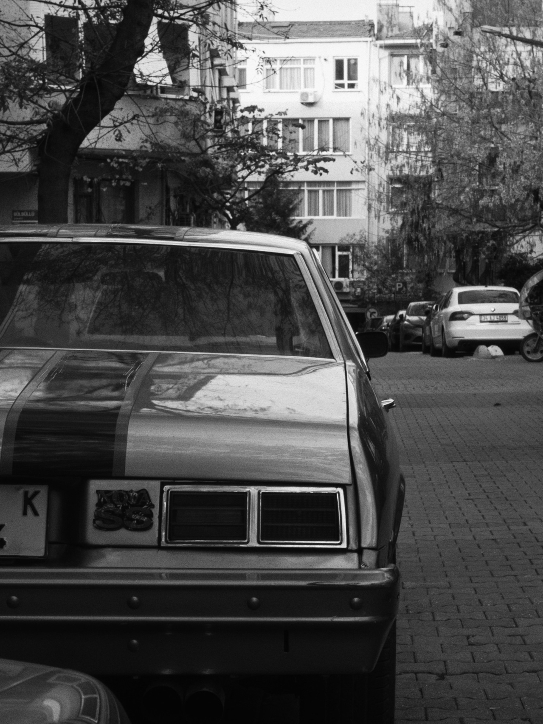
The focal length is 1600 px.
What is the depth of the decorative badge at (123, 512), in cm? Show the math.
Edge pixels: (94, 513), (153, 513)
True size ≈ 12.3 cm
Size in pixels = 153 − 94 = 59 px
Distance = focal length × true size ÷ size in pixels = 1600 × 12.3 ÷ 59 = 333.6 cm
